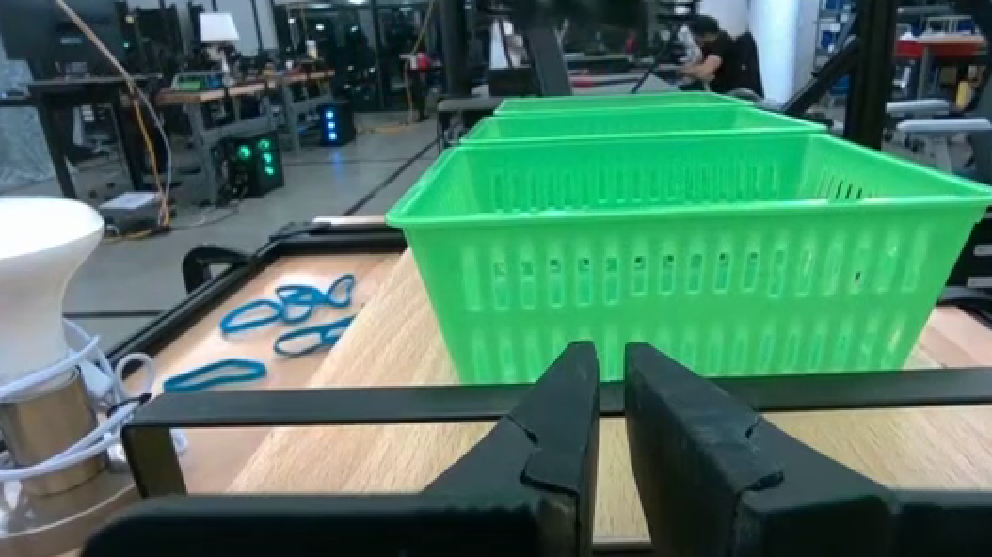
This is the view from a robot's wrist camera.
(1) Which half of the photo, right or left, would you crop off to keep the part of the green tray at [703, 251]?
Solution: left
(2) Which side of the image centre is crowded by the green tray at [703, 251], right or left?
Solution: right
